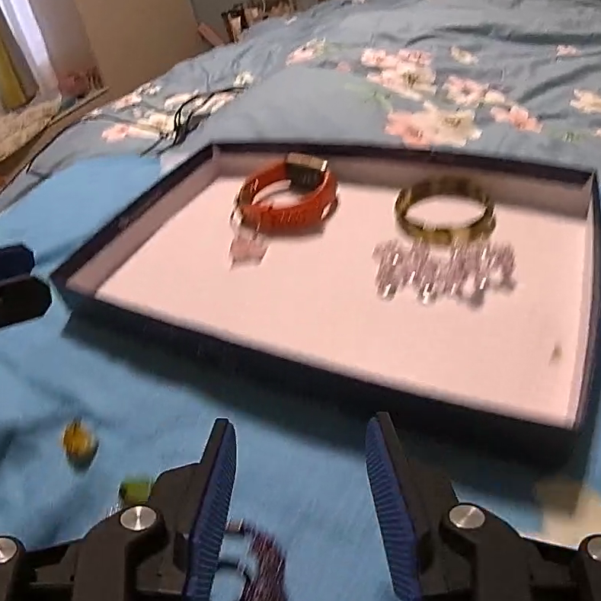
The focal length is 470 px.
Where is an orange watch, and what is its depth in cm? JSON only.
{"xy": [308, 175], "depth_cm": 31.7}
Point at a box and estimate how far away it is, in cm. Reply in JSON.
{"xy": [499, 375], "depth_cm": 18.8}
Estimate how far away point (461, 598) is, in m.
0.063
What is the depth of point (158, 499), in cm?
8.6
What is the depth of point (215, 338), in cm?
20.0
